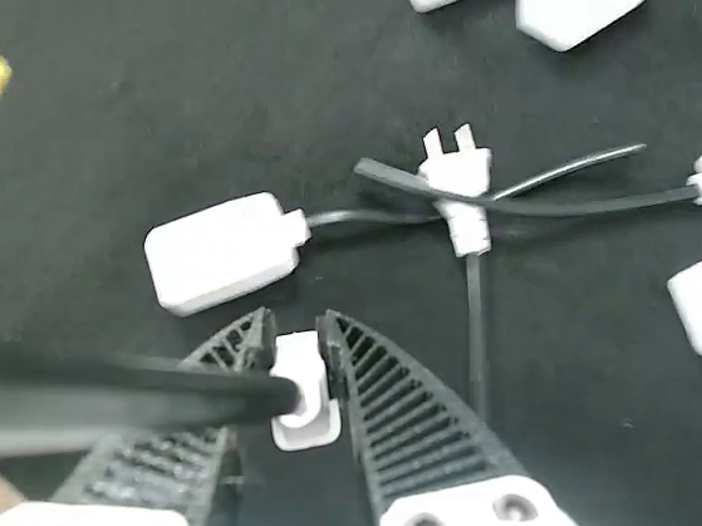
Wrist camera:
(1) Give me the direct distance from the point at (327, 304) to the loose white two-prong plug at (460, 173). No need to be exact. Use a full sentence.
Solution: The straight-line distance between the point at (327, 304) and the loose white two-prong plug at (460, 173) is 71 mm.
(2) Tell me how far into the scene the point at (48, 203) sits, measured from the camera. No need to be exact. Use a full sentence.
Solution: From the lens, the point at (48, 203) is about 240 mm away.
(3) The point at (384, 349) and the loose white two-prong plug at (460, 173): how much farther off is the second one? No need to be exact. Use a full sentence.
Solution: The range offset of the loose white two-prong plug at (460, 173) beyond the point at (384, 349) is 102 mm.
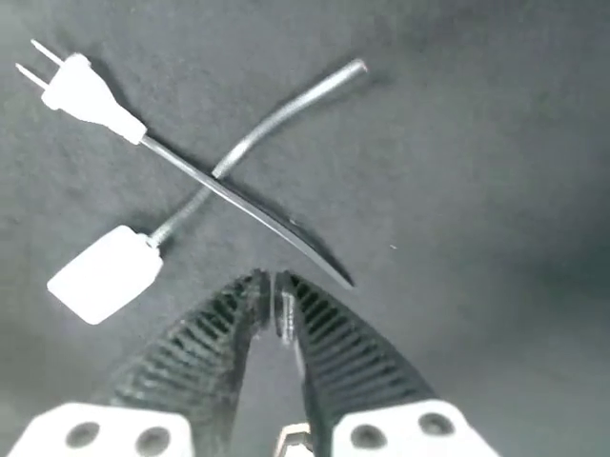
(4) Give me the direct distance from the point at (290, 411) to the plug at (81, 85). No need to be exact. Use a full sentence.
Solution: The straight-line distance between the point at (290, 411) and the plug at (81, 85) is 214 mm.
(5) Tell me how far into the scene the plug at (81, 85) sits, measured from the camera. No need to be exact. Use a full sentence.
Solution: From the lens, the plug at (81, 85) is about 181 mm away.
